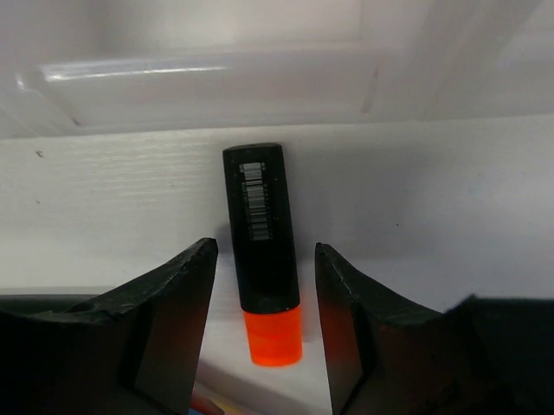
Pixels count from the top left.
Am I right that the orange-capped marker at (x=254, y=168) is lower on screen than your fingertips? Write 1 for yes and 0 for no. 0
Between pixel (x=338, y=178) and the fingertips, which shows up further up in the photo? pixel (x=338, y=178)
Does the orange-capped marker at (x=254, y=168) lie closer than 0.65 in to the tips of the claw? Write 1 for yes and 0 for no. 0
